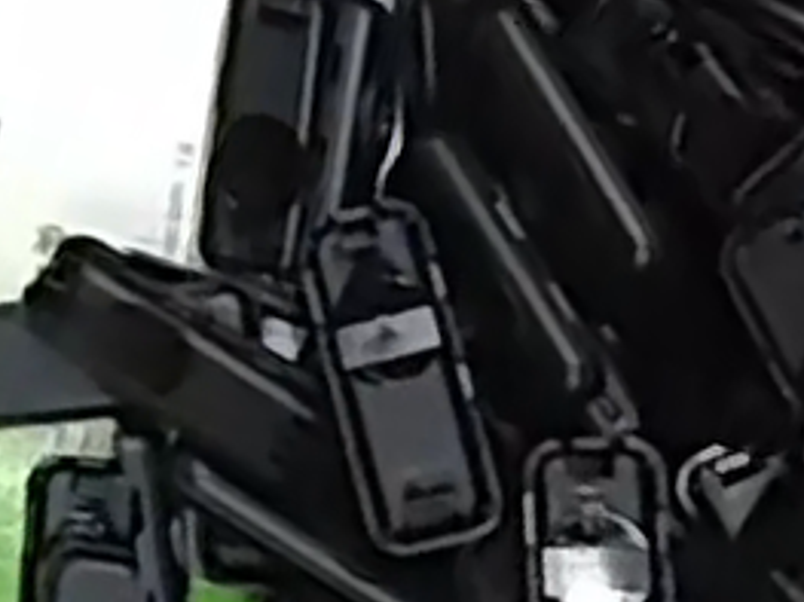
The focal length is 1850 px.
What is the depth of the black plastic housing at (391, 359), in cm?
25.3
